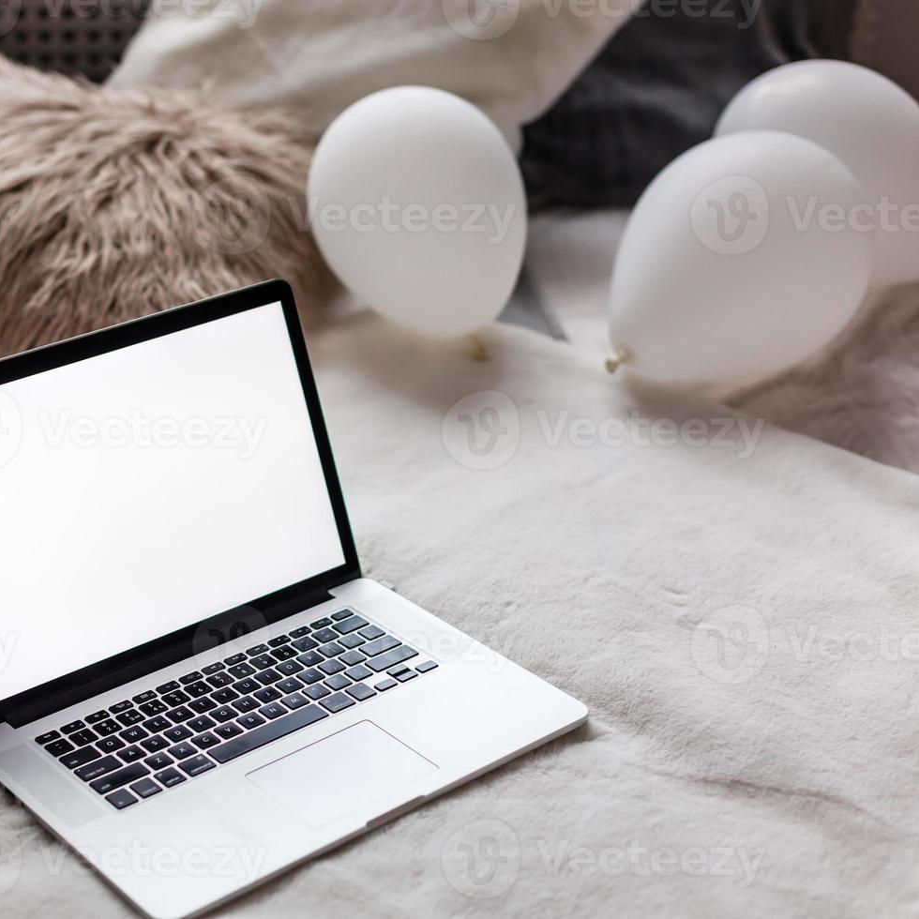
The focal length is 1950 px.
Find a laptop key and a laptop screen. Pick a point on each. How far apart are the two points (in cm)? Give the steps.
Laptop key: at (266, 733), depth ≈ 131.4 cm
Laptop screen: at (116, 502), depth ≈ 138.2 cm
Gap across the image ≈ 18.8 cm
Depth gap = 138.2 − 131.4 = 6.8 cm
Straight-line distance = √(gap across the image² + depth gap²) = √(18.8² + 6.8²) = 20.0 cm
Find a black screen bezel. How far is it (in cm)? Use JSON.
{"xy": [149, 649], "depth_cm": 137.4}
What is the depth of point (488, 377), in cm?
178.1
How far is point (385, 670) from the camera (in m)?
1.381
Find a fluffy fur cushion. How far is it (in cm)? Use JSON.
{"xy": [52, 213], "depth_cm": 174.1}
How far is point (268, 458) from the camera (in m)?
1.446
